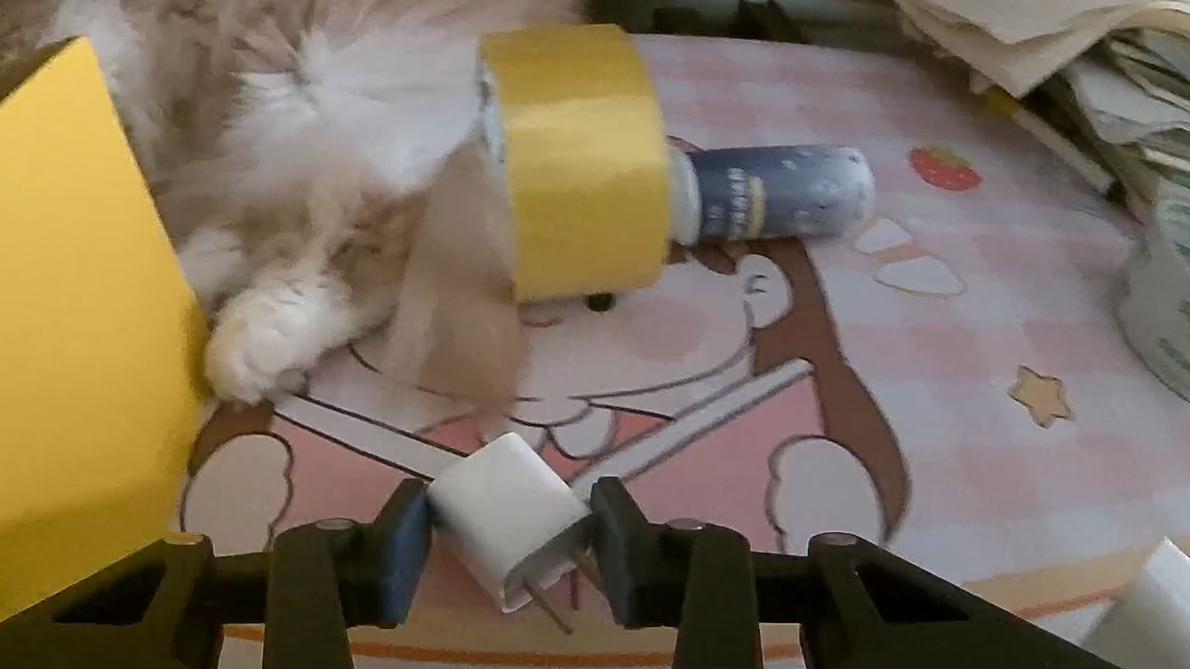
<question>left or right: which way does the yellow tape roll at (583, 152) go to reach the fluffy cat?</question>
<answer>Left</answer>
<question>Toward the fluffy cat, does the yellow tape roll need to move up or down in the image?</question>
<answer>Up</answer>
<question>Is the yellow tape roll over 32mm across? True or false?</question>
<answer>True</answer>
